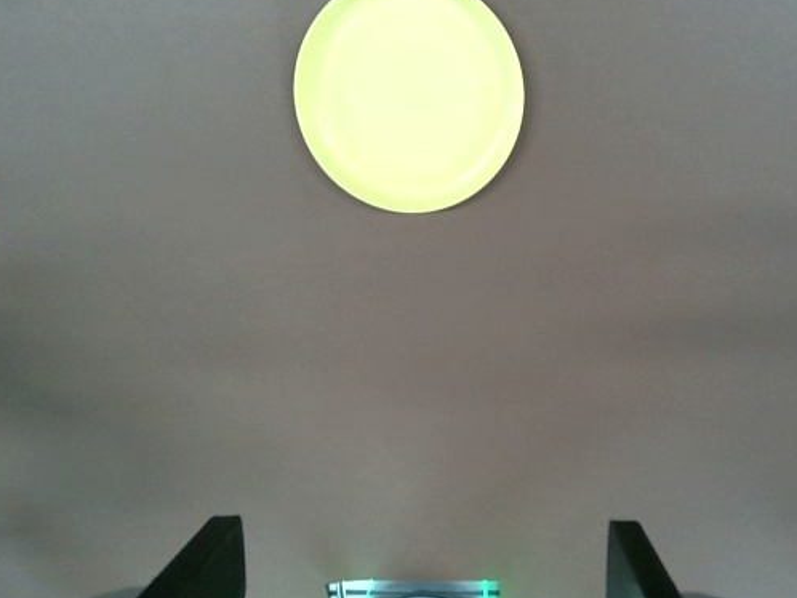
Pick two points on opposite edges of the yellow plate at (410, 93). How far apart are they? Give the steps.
Physical size ≈ 18.4 cm
Edge pixels: (295, 91), (524, 91)
Size in pixels = 524 - 295 = 229 px
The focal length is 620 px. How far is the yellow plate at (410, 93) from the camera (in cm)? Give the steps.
Depth = focal length × physical size / size in pixels = 620 × 18.4 / 229 = 49.8 cm
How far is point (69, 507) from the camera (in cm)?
66.1
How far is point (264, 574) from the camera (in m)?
0.692
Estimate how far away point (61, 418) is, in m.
0.622
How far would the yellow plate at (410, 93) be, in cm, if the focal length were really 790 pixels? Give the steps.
Depth = focal length × physical size / size in pixels = 790 × 18.4 / 229 = 63.5 cm
